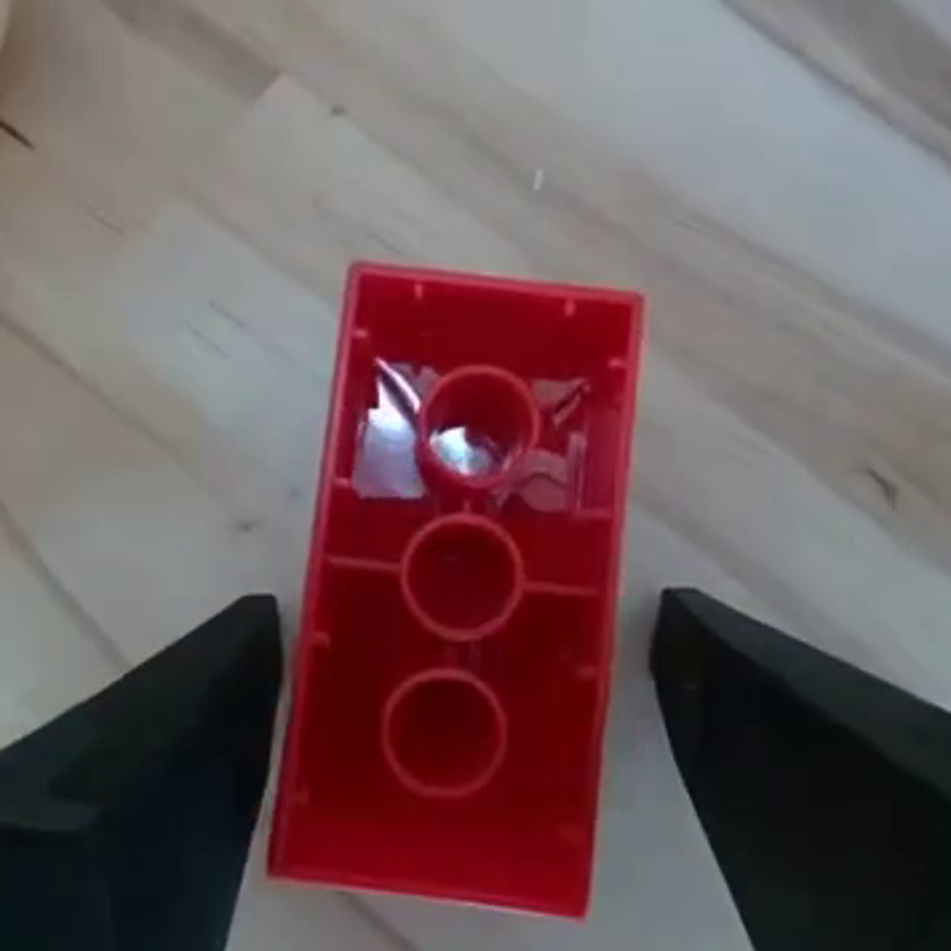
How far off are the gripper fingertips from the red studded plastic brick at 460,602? 0.016 meters
